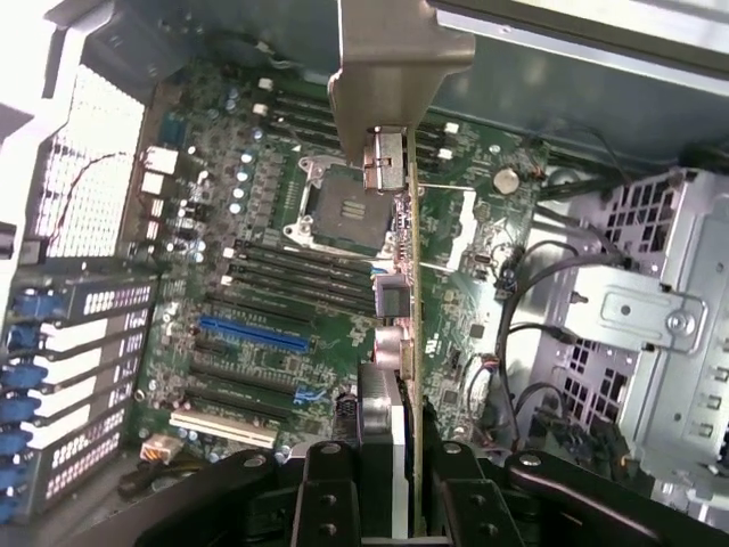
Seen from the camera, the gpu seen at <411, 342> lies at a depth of 12.9 centimetres.
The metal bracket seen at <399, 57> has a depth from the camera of 8.8 centimetres.
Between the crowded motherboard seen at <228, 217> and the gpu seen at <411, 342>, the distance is 27.5 centimetres.
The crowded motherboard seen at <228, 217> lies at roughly 36.4 centimetres from the camera.
